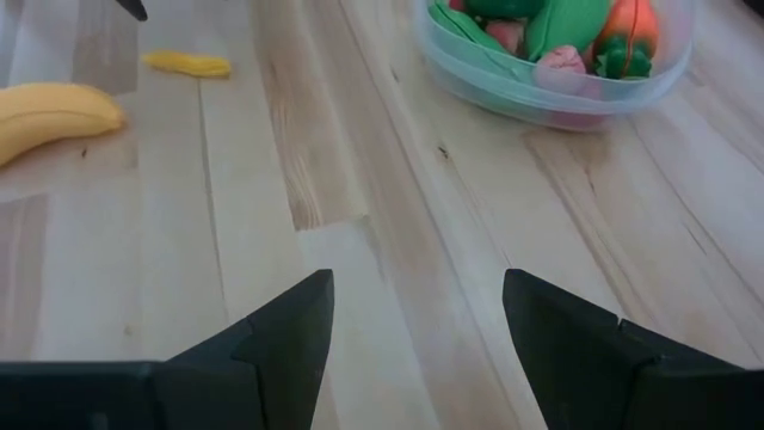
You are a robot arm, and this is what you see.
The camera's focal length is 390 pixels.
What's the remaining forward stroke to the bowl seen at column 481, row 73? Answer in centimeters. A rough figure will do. The bowl seen at column 481, row 73 is 15 cm ahead.
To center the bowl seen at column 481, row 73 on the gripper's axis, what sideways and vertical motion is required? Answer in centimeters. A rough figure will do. It's 5 cm right and 6 cm up in the gripper's frame.
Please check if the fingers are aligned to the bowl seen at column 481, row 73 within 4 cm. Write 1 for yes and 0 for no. 0
